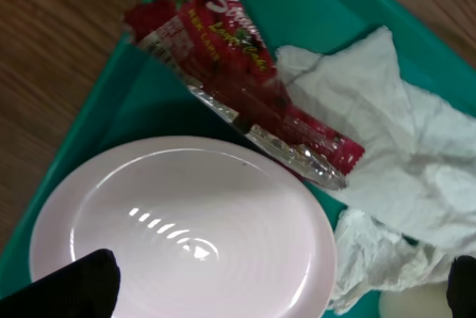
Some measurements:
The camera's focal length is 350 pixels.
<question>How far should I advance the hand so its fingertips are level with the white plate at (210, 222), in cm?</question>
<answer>10.9</answer>
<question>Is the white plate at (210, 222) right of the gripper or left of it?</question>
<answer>left</answer>
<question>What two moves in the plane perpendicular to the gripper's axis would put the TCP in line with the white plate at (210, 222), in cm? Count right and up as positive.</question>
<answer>(-4.8, -7.0)</answer>
